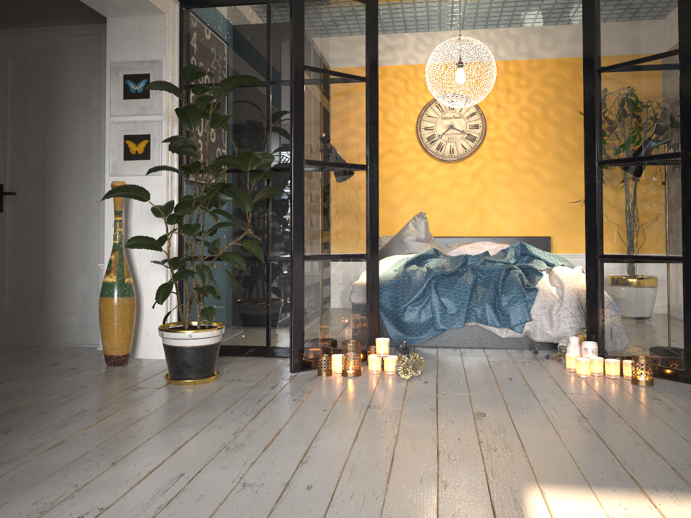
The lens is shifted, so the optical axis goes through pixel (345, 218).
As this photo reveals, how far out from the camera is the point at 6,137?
443 centimetres

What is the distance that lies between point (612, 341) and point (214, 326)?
2.30 metres

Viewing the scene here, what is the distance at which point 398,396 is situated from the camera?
293 centimetres

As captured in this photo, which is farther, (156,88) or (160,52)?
(160,52)

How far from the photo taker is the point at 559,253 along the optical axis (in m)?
6.13

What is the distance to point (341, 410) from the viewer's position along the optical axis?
2.69 meters

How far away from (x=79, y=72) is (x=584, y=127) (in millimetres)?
3511

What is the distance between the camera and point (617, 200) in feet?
11.3

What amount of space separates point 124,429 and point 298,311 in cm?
121

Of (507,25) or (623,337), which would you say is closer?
(623,337)

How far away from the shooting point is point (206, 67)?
3986 millimetres

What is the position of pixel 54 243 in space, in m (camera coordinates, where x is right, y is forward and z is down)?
(-2.13, 4.36, 0.19)

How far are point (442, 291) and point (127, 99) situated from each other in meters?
2.47

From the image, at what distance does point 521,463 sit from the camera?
2.07 meters

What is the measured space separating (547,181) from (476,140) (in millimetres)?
841

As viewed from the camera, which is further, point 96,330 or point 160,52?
point 96,330

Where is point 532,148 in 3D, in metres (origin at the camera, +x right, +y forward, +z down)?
(1.95, 6.23, -0.73)

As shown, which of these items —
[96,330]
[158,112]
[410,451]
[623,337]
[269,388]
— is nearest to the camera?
[410,451]

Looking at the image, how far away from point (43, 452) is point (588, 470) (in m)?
1.92

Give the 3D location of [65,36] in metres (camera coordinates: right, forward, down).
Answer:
(-2.04, 4.35, -1.32)

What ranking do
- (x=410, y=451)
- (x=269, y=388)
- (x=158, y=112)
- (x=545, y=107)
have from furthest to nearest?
(x=545, y=107) > (x=158, y=112) > (x=269, y=388) > (x=410, y=451)

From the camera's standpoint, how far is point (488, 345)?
13.6ft

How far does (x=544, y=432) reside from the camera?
2.39 meters
